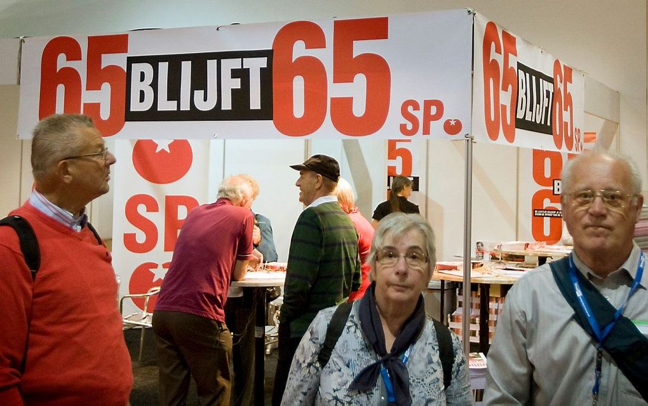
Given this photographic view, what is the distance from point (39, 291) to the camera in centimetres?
169

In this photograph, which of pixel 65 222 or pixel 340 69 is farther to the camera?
pixel 340 69

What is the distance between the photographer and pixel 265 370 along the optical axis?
18.3ft

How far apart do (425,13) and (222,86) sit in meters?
1.17

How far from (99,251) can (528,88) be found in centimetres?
271

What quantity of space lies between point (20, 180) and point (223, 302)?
536cm

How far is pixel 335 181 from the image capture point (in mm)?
3467

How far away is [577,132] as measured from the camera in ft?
14.9

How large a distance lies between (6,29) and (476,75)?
7.51 m

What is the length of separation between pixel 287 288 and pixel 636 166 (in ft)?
6.07

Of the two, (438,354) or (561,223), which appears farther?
(561,223)

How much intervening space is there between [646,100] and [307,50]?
6.05m

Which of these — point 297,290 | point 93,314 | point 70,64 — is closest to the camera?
point 93,314

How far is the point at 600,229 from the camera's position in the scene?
165 cm

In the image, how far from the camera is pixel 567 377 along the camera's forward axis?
1.62 m

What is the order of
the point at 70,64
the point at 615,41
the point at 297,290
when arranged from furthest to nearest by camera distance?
the point at 615,41
the point at 70,64
the point at 297,290

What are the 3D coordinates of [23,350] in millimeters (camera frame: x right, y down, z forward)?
(-809, 398, 1681)

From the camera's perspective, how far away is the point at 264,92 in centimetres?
341

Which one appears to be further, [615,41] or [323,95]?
[615,41]

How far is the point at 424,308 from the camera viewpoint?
192cm

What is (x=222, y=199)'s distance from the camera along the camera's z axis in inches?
149

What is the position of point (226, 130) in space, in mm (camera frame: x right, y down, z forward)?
(-543, -405, 3475)

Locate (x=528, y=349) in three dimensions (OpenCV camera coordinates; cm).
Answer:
(56, 40, 170)
